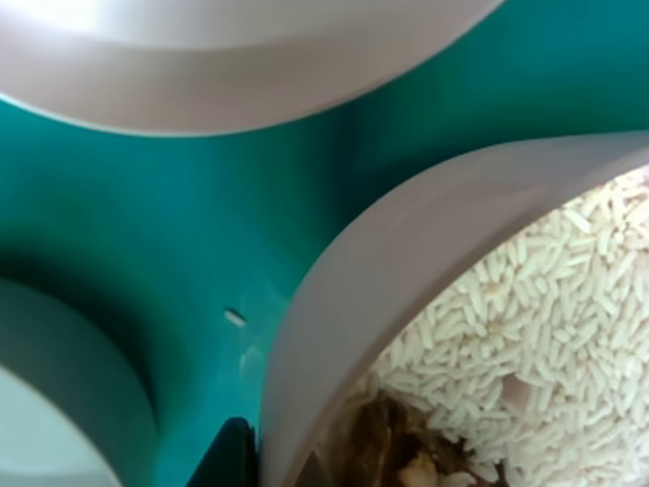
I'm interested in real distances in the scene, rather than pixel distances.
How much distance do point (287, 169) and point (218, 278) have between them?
0.037m

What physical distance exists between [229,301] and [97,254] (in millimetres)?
40

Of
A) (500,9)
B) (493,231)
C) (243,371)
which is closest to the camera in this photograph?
(493,231)

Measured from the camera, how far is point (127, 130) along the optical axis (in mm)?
121

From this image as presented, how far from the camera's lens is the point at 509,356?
0.135 metres

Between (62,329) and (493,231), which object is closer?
(493,231)

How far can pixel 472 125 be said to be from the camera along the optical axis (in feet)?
0.460

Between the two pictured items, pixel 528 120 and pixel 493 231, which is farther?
pixel 528 120

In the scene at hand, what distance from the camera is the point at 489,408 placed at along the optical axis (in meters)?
0.137

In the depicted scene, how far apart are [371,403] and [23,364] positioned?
0.078 m

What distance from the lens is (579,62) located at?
5.29 inches

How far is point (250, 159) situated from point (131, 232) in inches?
1.58

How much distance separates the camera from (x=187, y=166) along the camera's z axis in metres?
0.145

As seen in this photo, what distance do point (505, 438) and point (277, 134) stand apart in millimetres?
91

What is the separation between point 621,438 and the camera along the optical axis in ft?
0.453

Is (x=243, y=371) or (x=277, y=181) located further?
(x=243, y=371)

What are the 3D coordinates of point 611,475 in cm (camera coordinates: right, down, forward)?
(6.6, 5.4, 14.0)

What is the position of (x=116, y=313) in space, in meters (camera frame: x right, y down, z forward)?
(-0.062, 0.021, 0.163)

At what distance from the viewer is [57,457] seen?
0.594ft

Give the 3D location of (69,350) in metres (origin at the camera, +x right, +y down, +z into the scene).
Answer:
(-0.066, 0.028, 0.141)

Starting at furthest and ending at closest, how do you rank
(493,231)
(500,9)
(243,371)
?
(243,371) > (500,9) > (493,231)

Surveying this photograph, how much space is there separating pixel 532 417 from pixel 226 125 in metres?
0.097

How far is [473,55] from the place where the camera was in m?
0.134
